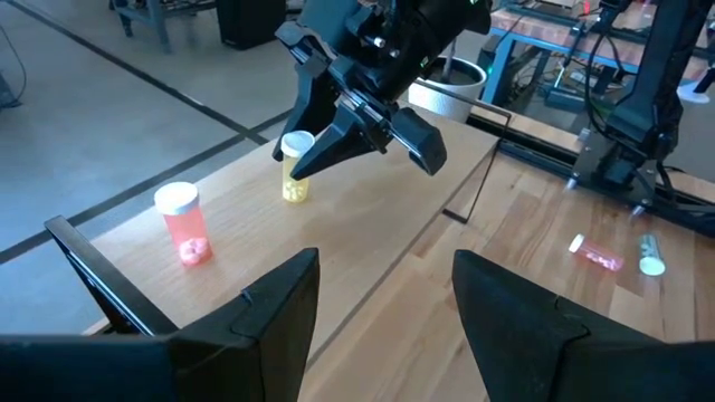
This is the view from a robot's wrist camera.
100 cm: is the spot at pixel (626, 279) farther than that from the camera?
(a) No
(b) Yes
a
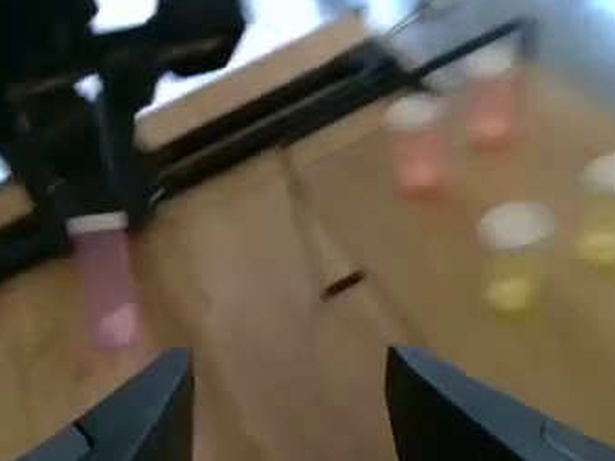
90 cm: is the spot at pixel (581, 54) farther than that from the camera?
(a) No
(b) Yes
b
